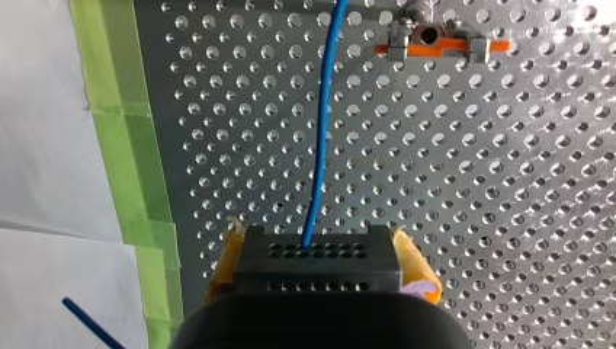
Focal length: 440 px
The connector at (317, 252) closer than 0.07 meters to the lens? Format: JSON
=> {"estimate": false}
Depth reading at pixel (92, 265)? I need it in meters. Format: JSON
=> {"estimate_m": 0.412}
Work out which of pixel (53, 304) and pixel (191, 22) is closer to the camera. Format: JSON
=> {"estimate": "pixel (191, 22)"}
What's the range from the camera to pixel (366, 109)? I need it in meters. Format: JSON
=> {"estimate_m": 0.308}
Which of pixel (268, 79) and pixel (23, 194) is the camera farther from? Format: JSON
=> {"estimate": "pixel (23, 194)"}
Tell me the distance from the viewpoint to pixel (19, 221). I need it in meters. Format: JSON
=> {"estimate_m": 0.406}
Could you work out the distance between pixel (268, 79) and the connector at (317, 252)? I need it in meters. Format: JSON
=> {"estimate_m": 0.221}
